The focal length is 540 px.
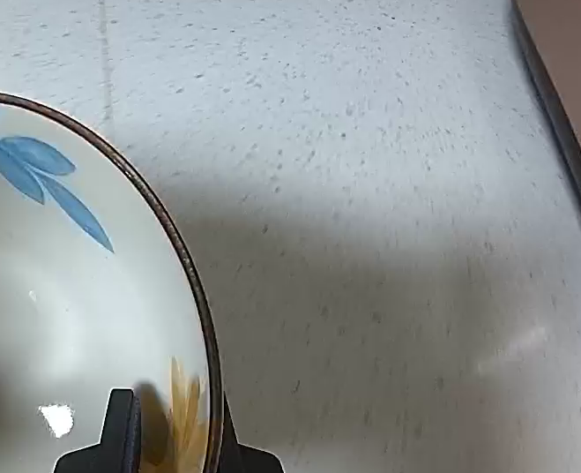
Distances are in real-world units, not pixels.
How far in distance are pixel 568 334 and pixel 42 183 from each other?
0.720 ft

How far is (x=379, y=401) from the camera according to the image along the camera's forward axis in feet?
0.64

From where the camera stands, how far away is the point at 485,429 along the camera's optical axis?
0.20 metres

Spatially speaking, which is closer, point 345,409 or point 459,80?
point 345,409

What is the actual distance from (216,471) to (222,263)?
130mm

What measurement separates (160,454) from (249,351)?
9.4 centimetres

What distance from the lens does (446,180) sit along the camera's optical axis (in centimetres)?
24.6

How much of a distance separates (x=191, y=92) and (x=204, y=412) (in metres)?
0.19

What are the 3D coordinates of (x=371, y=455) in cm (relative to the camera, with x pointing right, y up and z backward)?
(3.3, -7.9, -18.7)

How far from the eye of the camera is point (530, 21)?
0.915ft

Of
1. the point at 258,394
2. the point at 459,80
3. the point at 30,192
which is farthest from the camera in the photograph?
the point at 459,80

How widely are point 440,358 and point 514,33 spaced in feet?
0.71

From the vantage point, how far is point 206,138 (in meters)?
0.24

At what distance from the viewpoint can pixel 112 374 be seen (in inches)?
4.98

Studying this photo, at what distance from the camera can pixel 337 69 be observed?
0.883 feet

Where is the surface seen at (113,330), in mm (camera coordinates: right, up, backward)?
(-42, -23, -124)

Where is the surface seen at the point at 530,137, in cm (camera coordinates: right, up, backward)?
(13.0, 5.3, -26.6)

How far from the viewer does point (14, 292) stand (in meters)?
0.13

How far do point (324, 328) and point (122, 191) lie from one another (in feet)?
0.41

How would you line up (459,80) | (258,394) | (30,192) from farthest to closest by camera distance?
(459,80), (258,394), (30,192)

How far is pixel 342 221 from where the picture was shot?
0.23 metres

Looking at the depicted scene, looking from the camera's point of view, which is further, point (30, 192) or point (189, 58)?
point (189, 58)
